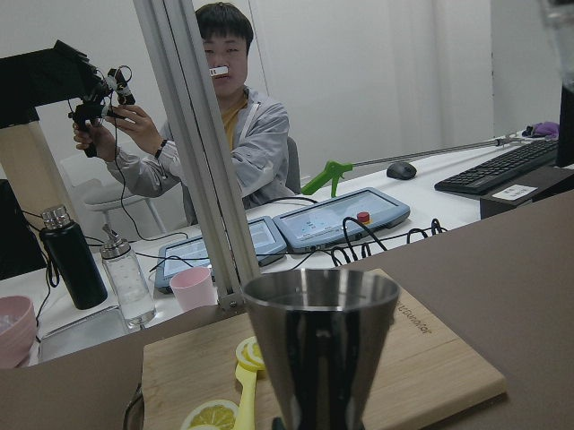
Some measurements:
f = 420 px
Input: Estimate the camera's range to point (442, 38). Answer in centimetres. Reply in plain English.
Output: Point (442, 38) sits about 224 centimetres away.
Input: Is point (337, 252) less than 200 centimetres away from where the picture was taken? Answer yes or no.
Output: Yes.
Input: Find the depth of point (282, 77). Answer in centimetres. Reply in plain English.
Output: Maybe 245 centimetres.
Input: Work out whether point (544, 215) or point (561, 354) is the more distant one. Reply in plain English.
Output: Farther: point (544, 215)
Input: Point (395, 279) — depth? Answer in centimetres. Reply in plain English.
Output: 58 centimetres.
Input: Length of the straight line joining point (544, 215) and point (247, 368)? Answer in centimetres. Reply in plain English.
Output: Somewhere around 53 centimetres.
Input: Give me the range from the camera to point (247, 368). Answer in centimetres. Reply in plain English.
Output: Point (247, 368) sits about 43 centimetres away.
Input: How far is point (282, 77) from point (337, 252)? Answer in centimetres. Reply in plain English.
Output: My estimate is 182 centimetres.
